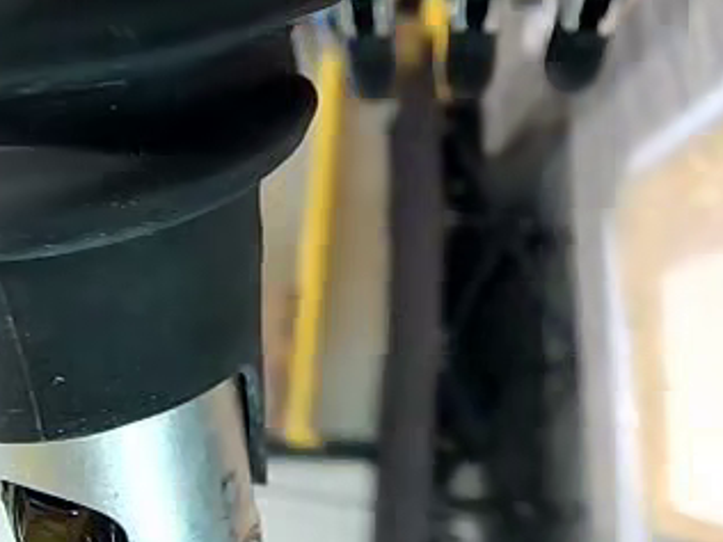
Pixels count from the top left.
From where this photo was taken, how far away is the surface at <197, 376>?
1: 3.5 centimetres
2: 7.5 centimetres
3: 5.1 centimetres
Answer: 2
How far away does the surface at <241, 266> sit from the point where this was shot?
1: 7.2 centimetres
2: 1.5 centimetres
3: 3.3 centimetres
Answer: 1
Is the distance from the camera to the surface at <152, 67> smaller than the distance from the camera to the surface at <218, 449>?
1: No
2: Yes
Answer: 2
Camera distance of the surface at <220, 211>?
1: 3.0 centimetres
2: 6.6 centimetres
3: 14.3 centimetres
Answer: 2
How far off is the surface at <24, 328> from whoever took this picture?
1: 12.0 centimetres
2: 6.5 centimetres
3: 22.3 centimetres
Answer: 2
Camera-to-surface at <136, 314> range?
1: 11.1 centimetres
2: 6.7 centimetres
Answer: 2
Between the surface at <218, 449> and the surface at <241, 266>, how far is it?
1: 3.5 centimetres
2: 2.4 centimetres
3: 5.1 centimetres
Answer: 2
